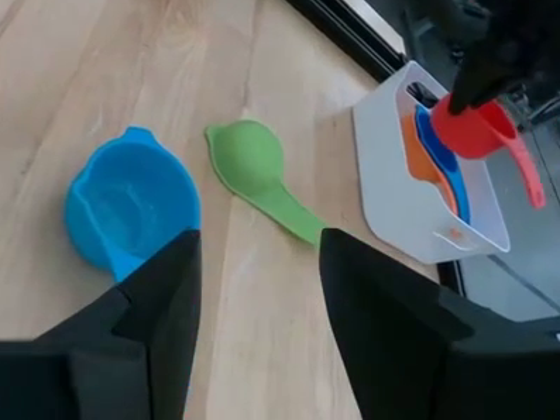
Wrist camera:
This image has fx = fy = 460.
The side of the gripper that the white basket at (412, 220) is on is the right.
I need to move sideways to line up with the light blue cup at (133, 200), and the move is 5.9 centimeters to the left.
Projected onto the approach axis, the distance from the fingertips to the light blue cup at (133, 200) comes to 15.3 centimeters.
